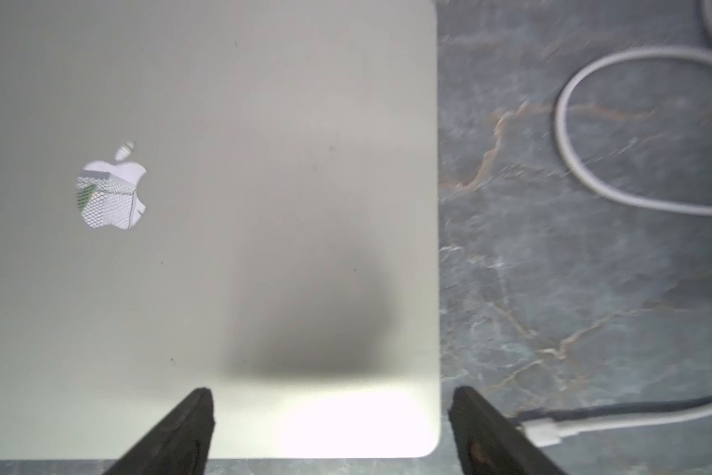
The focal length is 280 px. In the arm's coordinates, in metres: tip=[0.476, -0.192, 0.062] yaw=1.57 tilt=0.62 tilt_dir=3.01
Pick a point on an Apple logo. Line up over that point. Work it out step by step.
Apple logo: at (108, 203)
Going straight down, the gripper lands at: (318, 373)
Error right in the picture ≈ -0.096 m
Error up in the picture ≈ 0.073 m
Picture right, in the arm's axes = (cos(yaw), sin(yaw)) = (cos(1.57), sin(1.57)) = (0.001, 1.000)
Picture up, in the arm's axes = (-sin(yaw), cos(yaw)) = (-1.000, 0.001)
Move = error right × picture right + error up × picture up = -0.096 × (0.001, 1.000) + 0.073 × (-1.000, 0.001) = (-0.073, -0.096) m
New position = tip + move = (0.476, -0.192) + (-0.073, -0.096) = (0.403, -0.288) m
Distance to move = √((-0.073)² + (-0.096)²) = 0.121 m
Lined up before moving (within 0.02 m)? 0.121 ≥ 0.02, so no
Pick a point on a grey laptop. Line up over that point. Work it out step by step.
Grey laptop: at (180, 175)
Going straight down, the gripper lands at: (318, 373)
Error right in the picture ≈ -0.065 m
Error up in the picture ≈ 0.086 m
Picture right, in the arm's axes = (cos(yaw), sin(yaw)) = (cos(1.57), sin(1.57)) = (0.001, 1.000)
Picture up, in the arm's axes = (-sin(yaw), cos(yaw)) = (-1.000, 0.001)
Move = error right × picture right + error up × picture up = -0.065 × (0.001, 1.000) + 0.086 × (-1.000, 0.001) = (-0.086, -0.065) m
New position = tip + move = (0.476, -0.192) + (-0.086, -0.065) = (0.390, -0.257) m
Distance to move = √((-0.086)² + (-0.065)²) = 0.108 m
Lined up before moving (within 0.02 m)? 0.108 ≥ 0.02, so no
